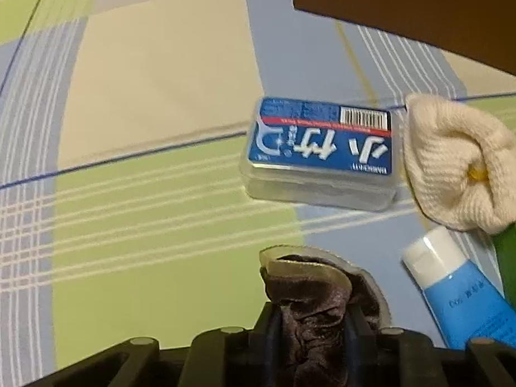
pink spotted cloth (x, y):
no pink spotted cloth in this image
lens-to-crumpled dark brown velvet scrunchie distance:
13.9 cm
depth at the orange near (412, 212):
no orange visible
gripper opening for the white cap:
2.7 cm
blue label (x, y):
(323, 153)
the rolled cream knitted sock distance to camera:
20.1 cm
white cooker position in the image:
no white cooker visible
